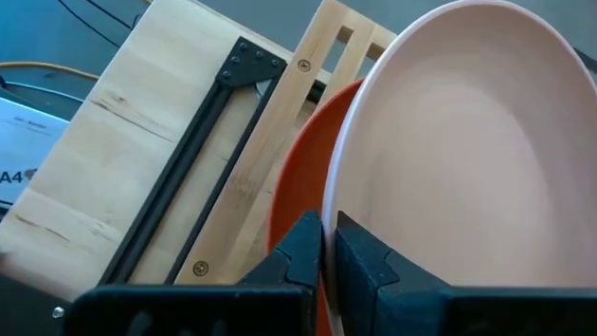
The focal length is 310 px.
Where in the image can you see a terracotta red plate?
(302, 178)

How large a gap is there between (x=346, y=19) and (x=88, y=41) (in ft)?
4.43

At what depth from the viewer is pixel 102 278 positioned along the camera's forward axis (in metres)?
0.30

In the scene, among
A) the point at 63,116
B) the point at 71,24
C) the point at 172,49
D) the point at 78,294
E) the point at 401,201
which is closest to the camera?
the point at 401,201

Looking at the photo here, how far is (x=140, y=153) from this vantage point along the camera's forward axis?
339mm

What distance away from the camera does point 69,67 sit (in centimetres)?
116.2

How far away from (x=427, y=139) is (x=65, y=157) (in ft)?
1.18

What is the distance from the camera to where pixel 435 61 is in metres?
0.14

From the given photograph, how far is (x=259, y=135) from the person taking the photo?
19.4 cm

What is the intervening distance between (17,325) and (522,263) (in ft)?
1.32

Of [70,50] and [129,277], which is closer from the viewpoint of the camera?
[129,277]

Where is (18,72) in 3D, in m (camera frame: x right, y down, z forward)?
(-1.030, -0.350, 1.126)

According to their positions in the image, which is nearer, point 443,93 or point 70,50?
point 443,93

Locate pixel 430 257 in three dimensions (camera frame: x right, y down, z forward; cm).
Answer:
(6.1, 4.1, 14.1)

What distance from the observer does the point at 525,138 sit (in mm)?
169

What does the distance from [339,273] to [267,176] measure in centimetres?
11.2

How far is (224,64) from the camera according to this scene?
1.192 ft

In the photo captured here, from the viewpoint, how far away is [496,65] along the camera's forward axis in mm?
153
